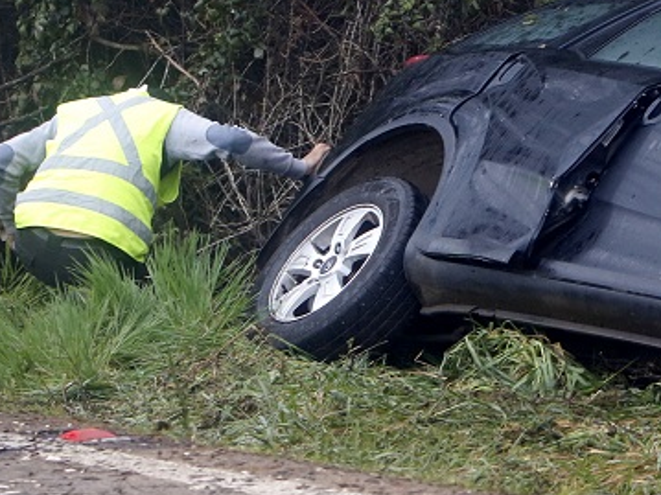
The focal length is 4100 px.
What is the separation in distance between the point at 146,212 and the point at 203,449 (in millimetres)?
4068

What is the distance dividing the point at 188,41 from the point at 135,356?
17.1 feet

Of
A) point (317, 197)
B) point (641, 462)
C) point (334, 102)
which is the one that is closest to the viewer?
point (641, 462)

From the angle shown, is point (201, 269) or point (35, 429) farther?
point (201, 269)

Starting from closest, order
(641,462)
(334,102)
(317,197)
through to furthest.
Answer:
(641,462) → (317,197) → (334,102)

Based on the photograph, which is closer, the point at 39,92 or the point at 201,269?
the point at 201,269

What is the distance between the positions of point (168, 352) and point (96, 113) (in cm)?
163

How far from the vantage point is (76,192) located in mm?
15439

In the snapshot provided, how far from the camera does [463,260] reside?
13075mm

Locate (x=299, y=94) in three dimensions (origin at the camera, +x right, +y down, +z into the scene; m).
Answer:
(-0.14, -0.69, 18.62)

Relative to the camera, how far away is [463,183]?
13430mm

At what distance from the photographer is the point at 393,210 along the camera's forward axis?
13.9 metres

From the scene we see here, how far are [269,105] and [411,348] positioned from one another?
200 inches

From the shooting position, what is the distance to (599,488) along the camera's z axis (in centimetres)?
1057

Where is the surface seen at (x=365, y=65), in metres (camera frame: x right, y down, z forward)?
(0.16, -0.81, 18.25)

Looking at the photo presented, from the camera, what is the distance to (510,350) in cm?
1311

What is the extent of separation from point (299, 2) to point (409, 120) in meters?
4.26

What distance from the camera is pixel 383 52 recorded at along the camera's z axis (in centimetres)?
1814

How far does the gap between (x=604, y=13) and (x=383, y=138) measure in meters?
0.92

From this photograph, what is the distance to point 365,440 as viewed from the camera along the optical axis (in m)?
11.9

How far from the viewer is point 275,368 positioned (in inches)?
527

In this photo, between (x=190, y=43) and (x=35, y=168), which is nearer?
(x=35, y=168)

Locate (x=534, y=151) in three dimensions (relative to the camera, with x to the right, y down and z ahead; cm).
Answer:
(66, -31, 1314)
